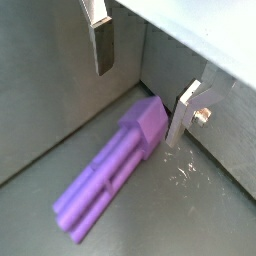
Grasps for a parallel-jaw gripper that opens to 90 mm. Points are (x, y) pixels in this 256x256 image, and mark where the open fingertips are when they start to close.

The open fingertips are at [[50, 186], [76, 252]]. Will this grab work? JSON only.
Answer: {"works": false, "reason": "off_balance"}

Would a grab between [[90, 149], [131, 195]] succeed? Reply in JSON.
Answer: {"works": true}

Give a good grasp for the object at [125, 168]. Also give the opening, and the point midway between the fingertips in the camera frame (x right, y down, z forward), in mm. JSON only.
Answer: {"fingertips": [[99, 145], [131, 186]], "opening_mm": 60, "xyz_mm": [-14, 34, 199]}

